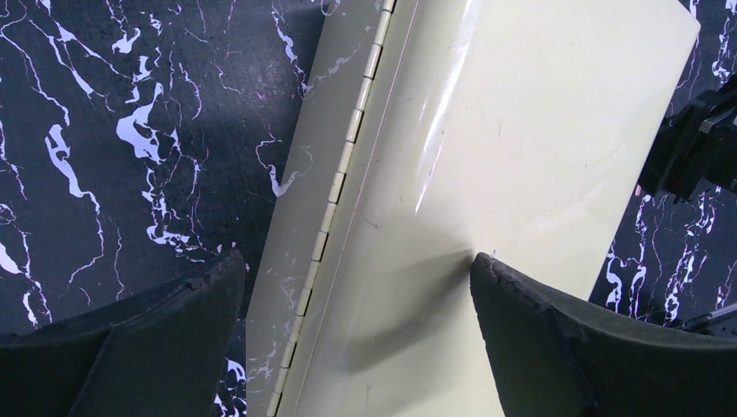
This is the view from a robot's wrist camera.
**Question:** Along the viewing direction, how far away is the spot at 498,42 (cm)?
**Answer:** ~12.7 centimetres.

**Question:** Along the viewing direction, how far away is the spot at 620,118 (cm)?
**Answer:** ~16.7 centimetres.

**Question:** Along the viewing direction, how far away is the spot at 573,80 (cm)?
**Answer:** ~14.8 centimetres.

